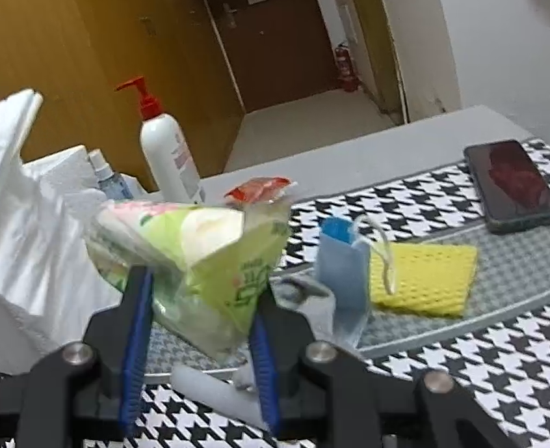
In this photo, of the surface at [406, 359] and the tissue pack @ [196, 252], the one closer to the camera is the tissue pack @ [196, 252].
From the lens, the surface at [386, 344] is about 269 mm away.
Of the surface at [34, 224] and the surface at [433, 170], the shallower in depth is the surface at [34, 224].
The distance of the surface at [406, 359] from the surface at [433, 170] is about 272 mm.
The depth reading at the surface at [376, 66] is 2687 mm.
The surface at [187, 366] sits 277 mm from the camera.
